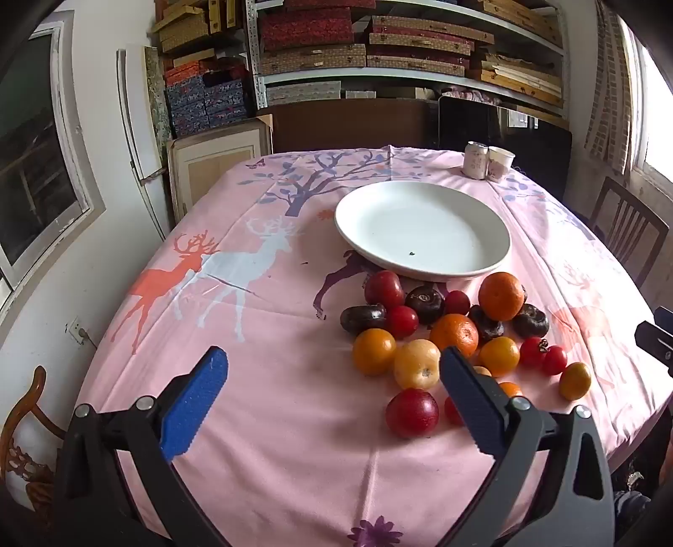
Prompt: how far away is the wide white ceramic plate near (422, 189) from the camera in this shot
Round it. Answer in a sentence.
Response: The wide white ceramic plate near (422, 189) is at a depth of 43 centimeters.

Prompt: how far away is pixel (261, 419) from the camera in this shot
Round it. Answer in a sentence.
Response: Pixel (261, 419) is at a depth of 18 centimeters.

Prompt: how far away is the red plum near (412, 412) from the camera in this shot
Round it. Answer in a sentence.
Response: The red plum near (412, 412) is at a depth of 15 centimeters.

